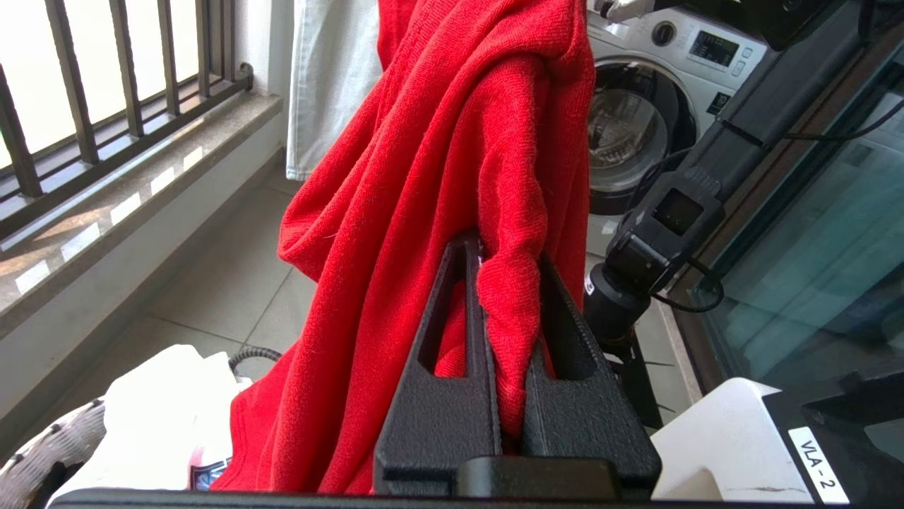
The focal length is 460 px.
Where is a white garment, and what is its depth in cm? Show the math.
Location: (167, 437)
Edge pixels: (106, 410), (210, 464)
Apparent size = √((210 − 106)² + (464 − 410)²) = 117 px
Physical size ≈ 13.9 cm
Depth = focal length × physical size / apparent size = 460 × 13.9 / 117 = 54.6 cm
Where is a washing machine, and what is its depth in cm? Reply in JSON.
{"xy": [676, 61], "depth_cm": 138.6}
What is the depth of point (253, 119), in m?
1.304
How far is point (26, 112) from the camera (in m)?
0.794
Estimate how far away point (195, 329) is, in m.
1.067
